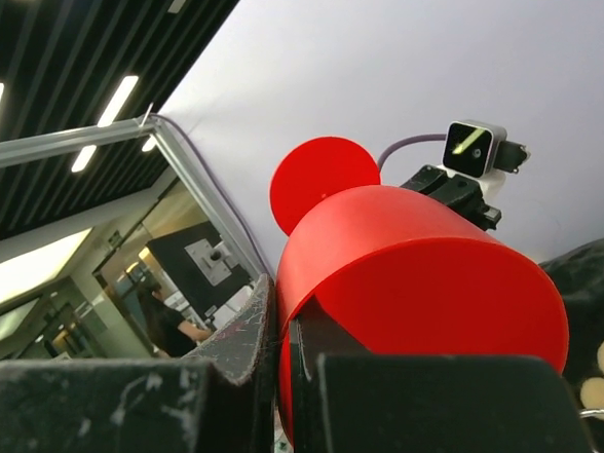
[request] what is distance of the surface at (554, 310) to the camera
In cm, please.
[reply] about 11.6 centimeters
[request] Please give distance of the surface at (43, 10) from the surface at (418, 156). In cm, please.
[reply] about 200.6 centimeters
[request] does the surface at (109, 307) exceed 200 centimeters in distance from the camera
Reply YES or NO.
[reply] YES
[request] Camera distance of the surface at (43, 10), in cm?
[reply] about 182.7 centimeters
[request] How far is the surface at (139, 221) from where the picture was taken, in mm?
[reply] about 4516 millimeters
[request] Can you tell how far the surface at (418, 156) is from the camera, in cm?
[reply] about 67.9 centimeters
